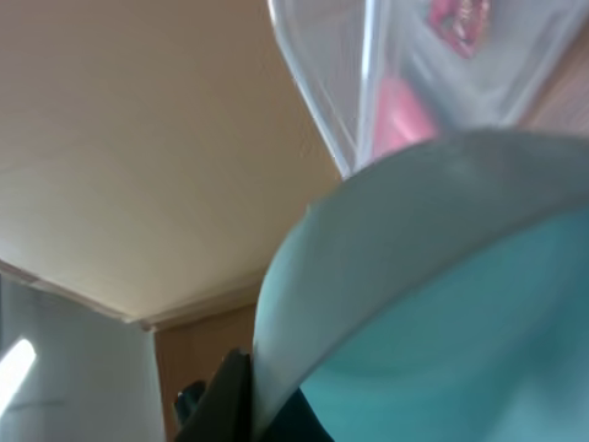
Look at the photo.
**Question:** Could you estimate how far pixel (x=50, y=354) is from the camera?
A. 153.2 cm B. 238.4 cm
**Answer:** B. 238.4 cm

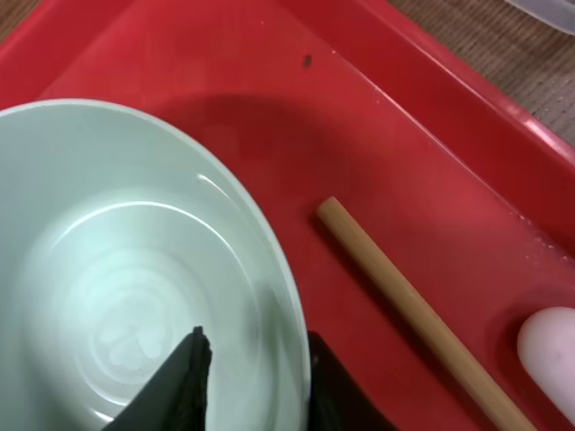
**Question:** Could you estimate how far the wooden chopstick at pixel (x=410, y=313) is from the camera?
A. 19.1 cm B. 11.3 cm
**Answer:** B. 11.3 cm

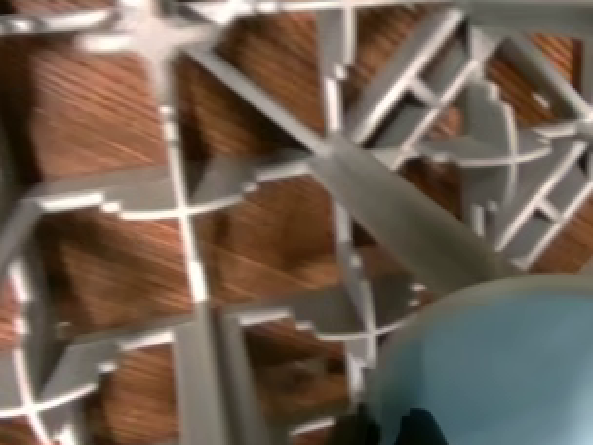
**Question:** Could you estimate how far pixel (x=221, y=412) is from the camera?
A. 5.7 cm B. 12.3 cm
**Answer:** B. 12.3 cm

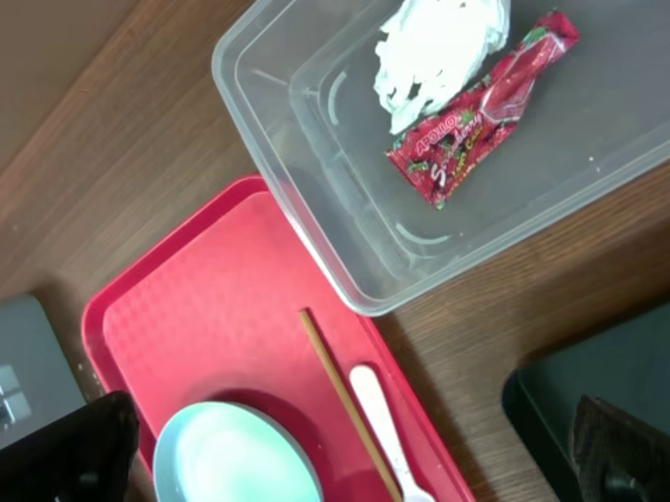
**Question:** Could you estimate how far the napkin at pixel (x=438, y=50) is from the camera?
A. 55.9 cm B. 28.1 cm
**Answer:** B. 28.1 cm

